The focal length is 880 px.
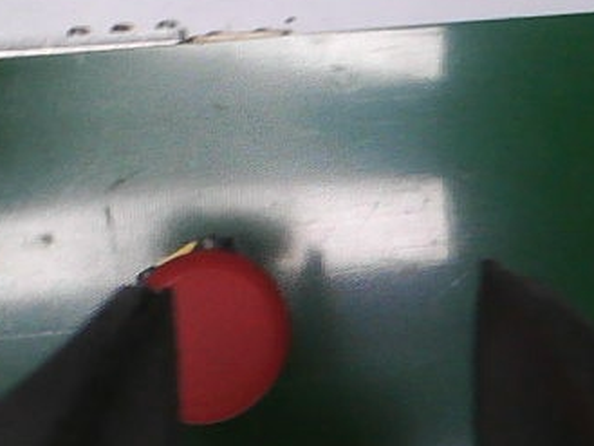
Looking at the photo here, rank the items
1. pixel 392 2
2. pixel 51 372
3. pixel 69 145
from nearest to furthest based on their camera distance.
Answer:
pixel 51 372 < pixel 69 145 < pixel 392 2

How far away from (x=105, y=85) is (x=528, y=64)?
0.439ft

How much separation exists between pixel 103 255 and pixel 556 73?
0.154 m

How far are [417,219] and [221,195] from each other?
6.2 centimetres

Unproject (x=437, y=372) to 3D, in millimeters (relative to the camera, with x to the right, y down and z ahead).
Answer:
(44, 46, 278)

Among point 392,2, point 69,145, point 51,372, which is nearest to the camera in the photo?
point 51,372

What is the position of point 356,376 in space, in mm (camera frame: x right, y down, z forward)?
(18, 47, 277)

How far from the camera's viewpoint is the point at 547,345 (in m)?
0.100

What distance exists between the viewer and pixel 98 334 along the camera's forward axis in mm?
104

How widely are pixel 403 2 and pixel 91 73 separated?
13.7 cm

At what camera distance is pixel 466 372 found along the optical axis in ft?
0.914

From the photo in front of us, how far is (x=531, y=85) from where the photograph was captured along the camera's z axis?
280 mm

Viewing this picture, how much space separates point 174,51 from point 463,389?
138 millimetres

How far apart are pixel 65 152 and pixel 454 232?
0.123 m

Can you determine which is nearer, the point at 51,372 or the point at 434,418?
the point at 51,372

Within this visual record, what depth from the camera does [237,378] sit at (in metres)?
0.229

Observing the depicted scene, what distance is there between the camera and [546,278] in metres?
0.280

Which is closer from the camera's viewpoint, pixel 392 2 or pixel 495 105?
pixel 495 105

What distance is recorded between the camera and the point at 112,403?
0.305ft

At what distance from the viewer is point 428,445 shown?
0.278 m

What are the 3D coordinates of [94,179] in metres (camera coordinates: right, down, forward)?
(-0.062, -0.013, 0.273)

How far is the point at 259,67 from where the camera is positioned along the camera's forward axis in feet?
0.903

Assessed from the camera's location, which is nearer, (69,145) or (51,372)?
(51,372)
